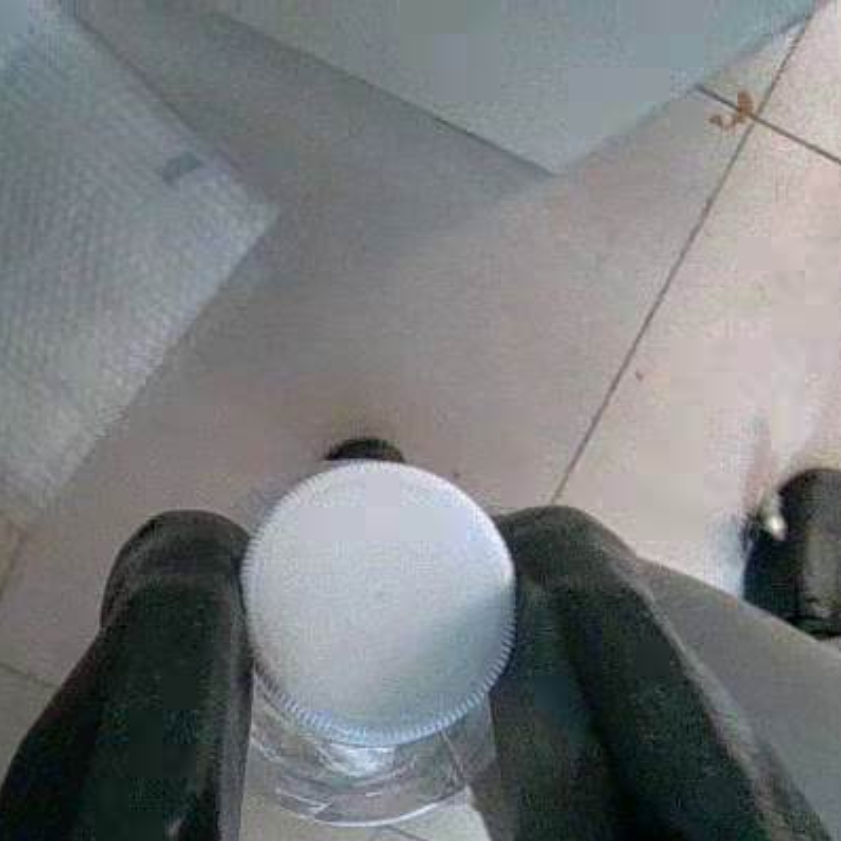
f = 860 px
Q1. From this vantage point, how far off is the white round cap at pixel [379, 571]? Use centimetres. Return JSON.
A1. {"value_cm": 8.4}

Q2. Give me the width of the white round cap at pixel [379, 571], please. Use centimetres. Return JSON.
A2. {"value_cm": 2.6}

